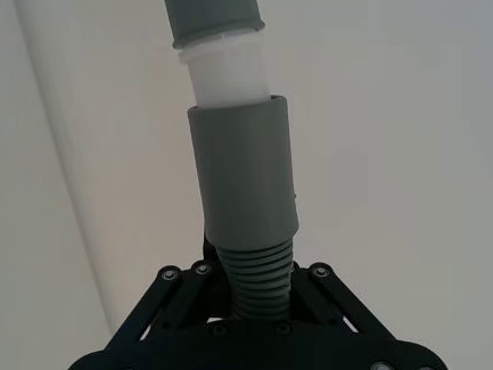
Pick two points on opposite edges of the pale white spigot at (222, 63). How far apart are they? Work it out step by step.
Real span ≈ 2.0 cm
Edge pixels: (219, 35), (228, 104)
Apparent span = √((228 − 219)² + (104 − 35)²) = 70 px
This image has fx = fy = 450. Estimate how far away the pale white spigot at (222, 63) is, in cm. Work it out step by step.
Distance from the camera = focal length × real span ÷ apparent span = 450 × 2.0 ÷ 70 = 12.9 cm
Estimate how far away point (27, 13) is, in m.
0.272
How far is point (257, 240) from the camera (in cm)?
13.4
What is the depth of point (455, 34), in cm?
31.5
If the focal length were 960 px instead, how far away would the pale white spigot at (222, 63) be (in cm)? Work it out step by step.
Distance from the camera = focal length × real span ÷ apparent span = 960 × 2.0 ÷ 70 = 27.4 cm
